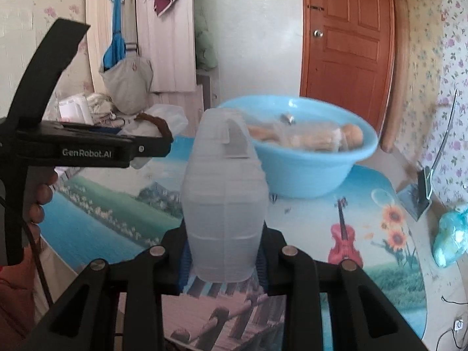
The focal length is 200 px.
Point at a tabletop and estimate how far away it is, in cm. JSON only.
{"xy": [374, 234], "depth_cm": 19.1}
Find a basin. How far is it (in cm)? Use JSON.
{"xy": [308, 168], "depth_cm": 20.2}
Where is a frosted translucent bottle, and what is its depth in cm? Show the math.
Location: (224, 198)
Edges: (181, 203), (267, 188)
Apparent size = sqrt((267 - 181)**2 + (203 - 188)**2) = 87 px
Actual size ~ 3.2 cm
Depth = focal length * actual size / apparent size = 200 * 3.2 / 87 = 7.4 cm
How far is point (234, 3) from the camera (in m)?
1.22
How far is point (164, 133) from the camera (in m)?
0.18
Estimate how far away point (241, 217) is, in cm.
7.3
